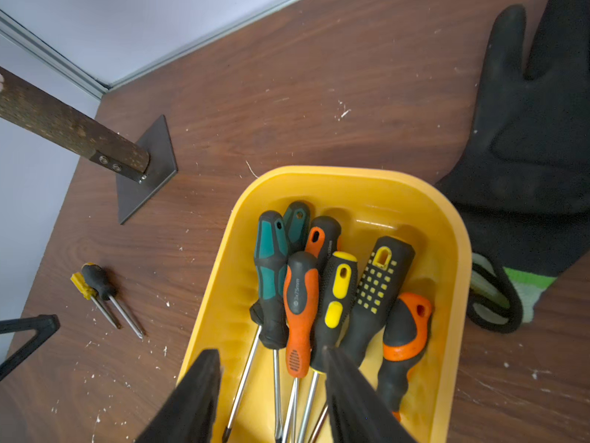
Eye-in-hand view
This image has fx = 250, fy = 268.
I can touch the glove located at (540, 133) with my fingertips by moving 18.0 cm to the right, 6.4 cm up and 11.2 cm forward.
The in-plane displacement between the gripper axis and the box located at (355, 174) amounts to 5.8 cm to the right and 4.0 cm up.
Looking through the camera, the box located at (355, 174) is about 16.8 cm away.
